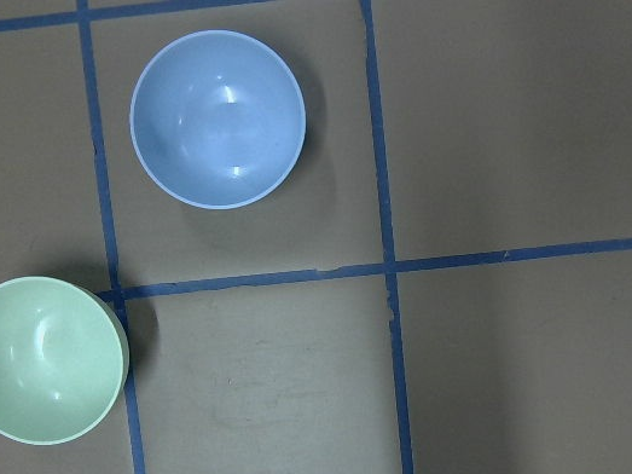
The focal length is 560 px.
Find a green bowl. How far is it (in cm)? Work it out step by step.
Position in the image: (47, 357)
Edges: (47, 278), (47, 444)
Apparent span = 444 − 278 = 166 px
True span ≈ 13.4 cm
Depth = focal length × true span / apparent span = 560 × 13.4 / 166 = 45.2 cm
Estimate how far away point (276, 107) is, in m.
0.465
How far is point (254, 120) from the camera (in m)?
0.476
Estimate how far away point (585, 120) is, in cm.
48.1
